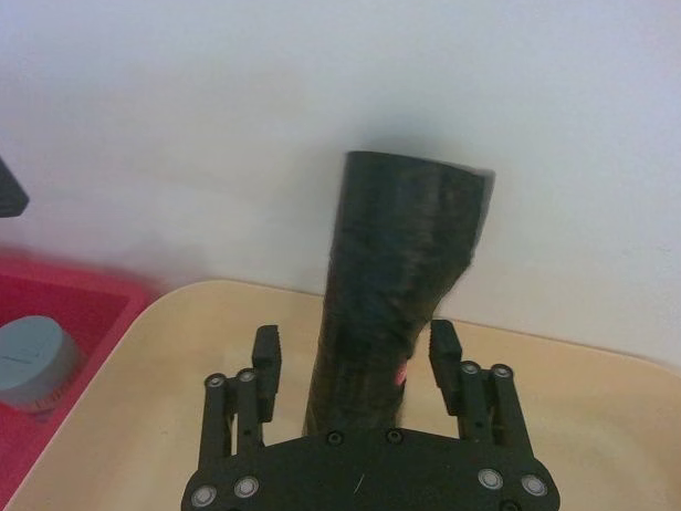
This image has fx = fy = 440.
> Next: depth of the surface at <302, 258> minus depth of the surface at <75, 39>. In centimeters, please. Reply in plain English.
The depth gap between the surface at <75, 39> and the farther surface at <302, 258> is 7.3 centimeters.
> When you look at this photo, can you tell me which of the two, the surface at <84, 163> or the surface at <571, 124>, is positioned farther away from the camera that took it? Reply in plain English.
Of the surface at <84, 163> and the surface at <571, 124>, the more remote from the camera is the surface at <84, 163>.
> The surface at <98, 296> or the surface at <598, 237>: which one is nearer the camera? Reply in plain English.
The nearer to the camera, of the surface at <98, 296> and the surface at <598, 237>, is the surface at <598, 237>.
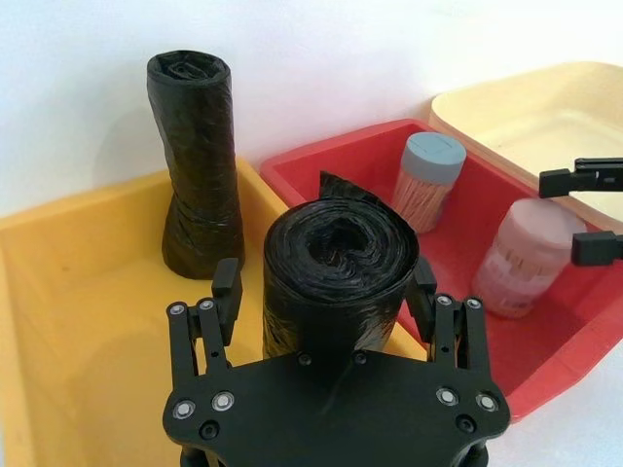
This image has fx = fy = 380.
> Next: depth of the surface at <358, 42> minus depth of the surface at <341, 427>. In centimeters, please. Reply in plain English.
The depth gap between the surface at <341, 427> and the farther surface at <358, 42> is 21.4 centimeters.
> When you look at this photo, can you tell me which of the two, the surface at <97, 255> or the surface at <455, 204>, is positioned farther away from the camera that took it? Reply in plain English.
Of the surface at <97, 255> and the surface at <455, 204>, the more remote from the camera is the surface at <455, 204>.
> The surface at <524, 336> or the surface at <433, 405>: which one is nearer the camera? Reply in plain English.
The nearer to the camera, of the surface at <524, 336> and the surface at <433, 405>, is the surface at <433, 405>.
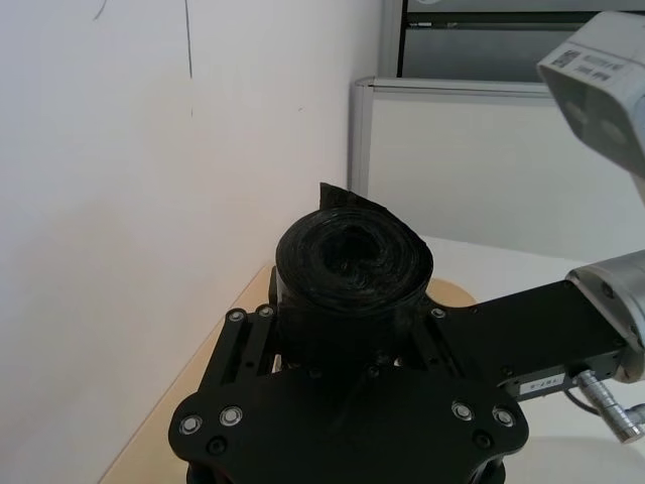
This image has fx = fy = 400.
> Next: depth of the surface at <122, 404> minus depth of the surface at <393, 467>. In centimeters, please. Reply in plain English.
The depth gap between the surface at <393, 467> and the farther surface at <122, 404> is 19.3 centimeters.
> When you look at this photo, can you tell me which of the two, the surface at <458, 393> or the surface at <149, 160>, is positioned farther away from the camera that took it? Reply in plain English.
Of the surface at <458, 393> and the surface at <149, 160>, the more remote from the camera is the surface at <149, 160>.
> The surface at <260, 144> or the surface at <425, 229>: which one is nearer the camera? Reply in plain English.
The nearer to the camera, of the surface at <260, 144> and the surface at <425, 229>, is the surface at <260, 144>.
